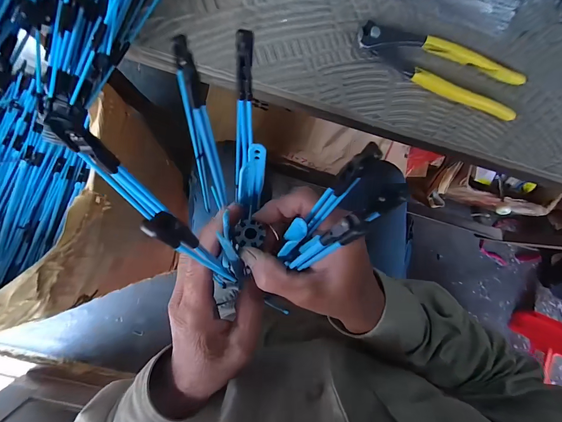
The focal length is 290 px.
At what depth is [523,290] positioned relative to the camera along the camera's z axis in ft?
3.34

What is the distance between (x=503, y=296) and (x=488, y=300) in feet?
0.18

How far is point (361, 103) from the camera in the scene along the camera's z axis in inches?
10.58

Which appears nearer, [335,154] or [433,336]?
[433,336]

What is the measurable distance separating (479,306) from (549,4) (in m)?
1.02

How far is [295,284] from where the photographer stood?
0.629 ft

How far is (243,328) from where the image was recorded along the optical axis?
212mm

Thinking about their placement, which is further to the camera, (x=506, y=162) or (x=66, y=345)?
(x=66, y=345)

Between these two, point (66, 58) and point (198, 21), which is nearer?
point (66, 58)

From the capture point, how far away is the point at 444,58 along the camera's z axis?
0.27 metres

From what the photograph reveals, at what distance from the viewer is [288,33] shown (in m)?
0.26

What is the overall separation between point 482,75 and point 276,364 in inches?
12.87

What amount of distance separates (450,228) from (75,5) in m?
1.09

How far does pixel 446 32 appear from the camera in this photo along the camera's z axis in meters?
0.27

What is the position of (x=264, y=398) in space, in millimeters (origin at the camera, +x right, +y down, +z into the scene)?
(-11, 133, 205)

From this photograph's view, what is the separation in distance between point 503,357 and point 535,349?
97.9cm

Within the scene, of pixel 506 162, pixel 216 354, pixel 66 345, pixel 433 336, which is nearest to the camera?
pixel 216 354

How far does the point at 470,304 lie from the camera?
3.316ft

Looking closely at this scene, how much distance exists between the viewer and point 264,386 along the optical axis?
0.22 metres

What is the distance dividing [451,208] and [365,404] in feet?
3.27

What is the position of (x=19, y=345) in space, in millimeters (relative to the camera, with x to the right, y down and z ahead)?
(-840, 432, 950)

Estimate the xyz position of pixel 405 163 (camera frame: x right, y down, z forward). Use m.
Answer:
(0.381, -0.145, 0.870)

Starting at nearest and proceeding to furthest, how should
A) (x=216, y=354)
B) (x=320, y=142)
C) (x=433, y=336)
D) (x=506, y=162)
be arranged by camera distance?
(x=216, y=354) → (x=433, y=336) → (x=506, y=162) → (x=320, y=142)
